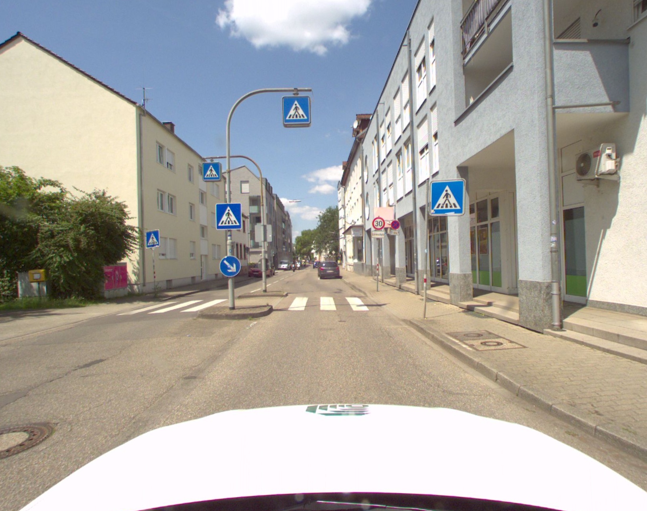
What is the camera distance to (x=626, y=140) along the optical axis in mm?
6980

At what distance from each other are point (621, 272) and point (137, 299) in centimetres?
1733

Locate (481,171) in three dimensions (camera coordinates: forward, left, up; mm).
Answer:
(11083, -4577, 2405)

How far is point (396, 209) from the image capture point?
1895 cm

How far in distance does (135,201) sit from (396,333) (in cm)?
1688

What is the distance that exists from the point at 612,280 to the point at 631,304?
65cm

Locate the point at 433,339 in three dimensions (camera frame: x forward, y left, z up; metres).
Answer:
(7.15, -2.06, -1.56)

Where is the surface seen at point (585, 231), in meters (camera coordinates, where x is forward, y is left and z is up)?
(8.03, -5.55, 0.50)

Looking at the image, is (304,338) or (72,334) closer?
(304,338)

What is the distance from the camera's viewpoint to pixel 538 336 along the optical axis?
21.4 ft

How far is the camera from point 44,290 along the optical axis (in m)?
16.1

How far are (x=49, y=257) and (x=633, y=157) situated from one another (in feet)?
59.5

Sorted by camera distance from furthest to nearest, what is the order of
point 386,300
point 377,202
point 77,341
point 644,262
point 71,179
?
point 377,202 > point 71,179 > point 386,300 > point 77,341 > point 644,262

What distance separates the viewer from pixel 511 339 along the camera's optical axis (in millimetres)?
6364

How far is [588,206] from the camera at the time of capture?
314 inches

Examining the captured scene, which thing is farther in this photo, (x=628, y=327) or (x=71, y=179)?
(x=71, y=179)

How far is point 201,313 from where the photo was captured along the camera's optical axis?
10.6 meters

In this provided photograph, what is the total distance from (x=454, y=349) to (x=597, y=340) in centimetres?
208

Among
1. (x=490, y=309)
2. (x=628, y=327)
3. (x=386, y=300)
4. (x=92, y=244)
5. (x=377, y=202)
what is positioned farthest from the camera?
(x=377, y=202)

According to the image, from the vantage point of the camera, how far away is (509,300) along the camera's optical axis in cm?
975

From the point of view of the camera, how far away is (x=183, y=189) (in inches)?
1055

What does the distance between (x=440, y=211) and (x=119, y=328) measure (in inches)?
327

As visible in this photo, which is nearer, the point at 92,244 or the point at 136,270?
the point at 92,244
